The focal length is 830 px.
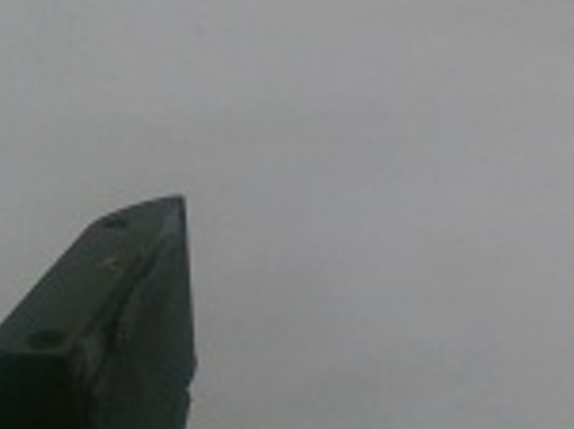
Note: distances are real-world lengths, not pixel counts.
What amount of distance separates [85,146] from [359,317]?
67 millimetres

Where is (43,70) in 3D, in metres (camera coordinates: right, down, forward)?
(-0.053, -0.031, 0.187)

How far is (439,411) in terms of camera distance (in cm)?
14.7

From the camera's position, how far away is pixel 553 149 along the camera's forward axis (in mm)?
189

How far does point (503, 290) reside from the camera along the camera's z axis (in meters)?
0.164

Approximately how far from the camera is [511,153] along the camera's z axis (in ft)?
0.614

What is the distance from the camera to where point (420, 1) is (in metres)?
0.215

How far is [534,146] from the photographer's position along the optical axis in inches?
7.44

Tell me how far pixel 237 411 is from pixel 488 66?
4.34 inches

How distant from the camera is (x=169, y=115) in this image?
183mm

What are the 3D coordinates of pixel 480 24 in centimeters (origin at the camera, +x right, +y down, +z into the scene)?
(5.1, -4.9, 21.3)

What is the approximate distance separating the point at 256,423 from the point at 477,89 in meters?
0.101

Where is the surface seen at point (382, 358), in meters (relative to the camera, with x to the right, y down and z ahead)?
(0.018, 0.027, 0.153)

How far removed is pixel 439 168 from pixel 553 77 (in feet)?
0.153

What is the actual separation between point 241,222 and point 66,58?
0.190 feet

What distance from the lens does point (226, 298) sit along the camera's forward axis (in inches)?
6.19

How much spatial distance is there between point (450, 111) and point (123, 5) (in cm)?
8.2

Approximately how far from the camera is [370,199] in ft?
0.573
